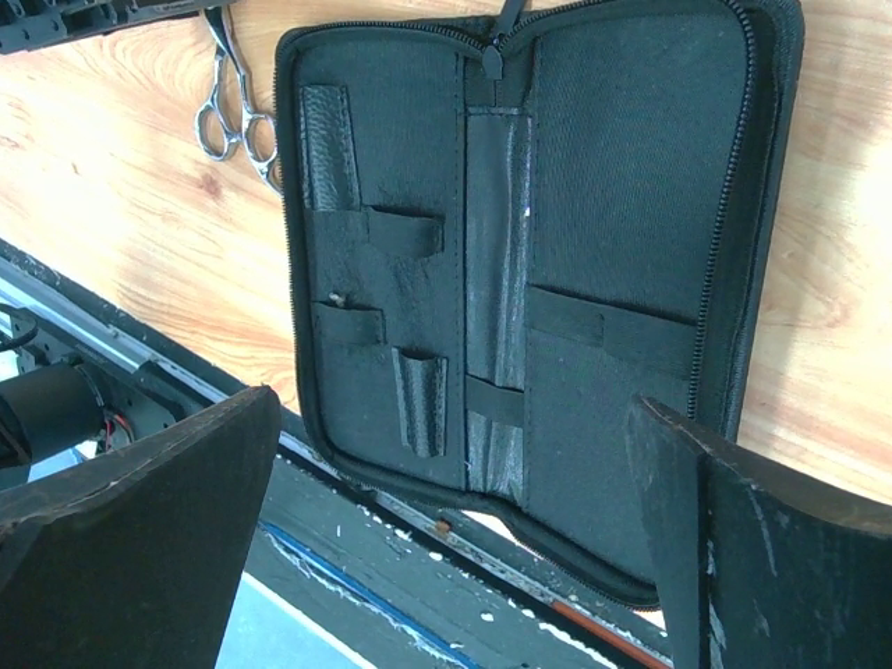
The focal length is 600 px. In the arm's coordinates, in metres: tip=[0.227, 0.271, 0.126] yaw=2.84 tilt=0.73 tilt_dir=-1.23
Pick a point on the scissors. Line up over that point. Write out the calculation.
Scissors: pixel (222, 28)
Going straight down, the gripper lands at: (578, 308)
Gap right in the picture ≈ -0.192 m
Gap up in the picture ≈ 0.115 m
Picture right, in the arm's axes = (cos(yaw), sin(yaw)) = (cos(2.84), sin(2.84)) = (-0.955, 0.297)
Picture up, in the arm's axes = (-sin(yaw), cos(yaw)) = (-0.297, -0.955)
Move = gap right · picture right + gap up · picture up = -0.192 · (-0.955, 0.297) + 0.115 · (-0.297, -0.955) = (0.149, -0.167) m
Target = tip + move = (0.227, 0.271) + (0.149, -0.167) = (0.376, 0.104) m
Distance to move = √(0.149² + (-0.167)²) = 0.224 m
Lined up before moving (within 0.02 m)? 0.224 ≥ 0.02, so no
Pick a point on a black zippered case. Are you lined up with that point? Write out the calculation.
Black zippered case: pixel (530, 154)
Going straight down, the gripper lands at: (578, 308)
Gap right in the picture ≈ -0.024 m
Gap up in the picture ≈ 0.056 m
Picture right, in the arm's axes = (cos(yaw), sin(yaw)) = (cos(2.84), sin(2.84)) = (-0.955, 0.297)
Picture up, in the arm's axes = (-sin(yaw), cos(yaw)) = (-0.297, -0.955)
Move = gap right · picture right + gap up · picture up = -0.024 · (-0.955, 0.297) + 0.056 · (-0.297, -0.955) = (0.006, -0.061) m
Target = tip + move = (0.227, 0.271) + (0.006, -0.061) = (0.233, 0.210) m
Distance to move = √(0.006² + (-0.061)²) = 0.061 m
Lined up (within 0.02 m)? 0.061 ≥ 0.02, so no
